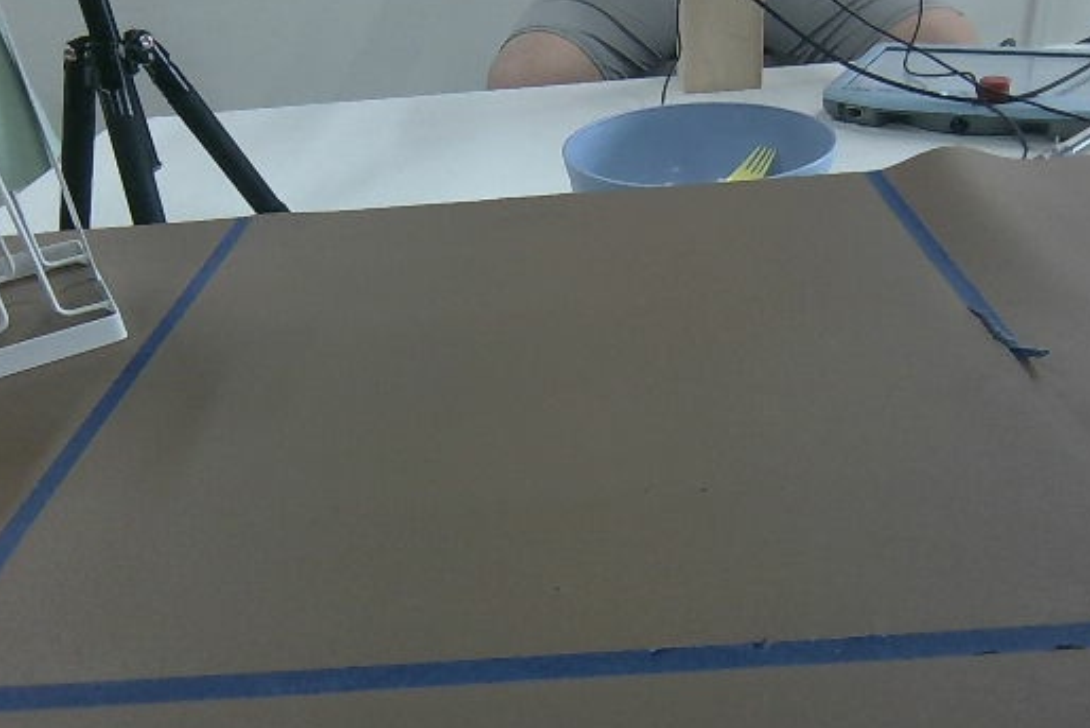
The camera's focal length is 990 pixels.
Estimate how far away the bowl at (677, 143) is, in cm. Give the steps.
Actual size ≈ 19.6 cm
Edge pixels: (562, 153), (831, 132)
Apparent size = √((831 - 562)² + (153 - 132)²) = 270 px
Depth = focal length × actual size / apparent size = 990 × 19.6 / 270 = 71.9 cm
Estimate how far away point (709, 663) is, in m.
0.29
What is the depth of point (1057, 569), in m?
0.32
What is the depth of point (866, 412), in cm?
39.6
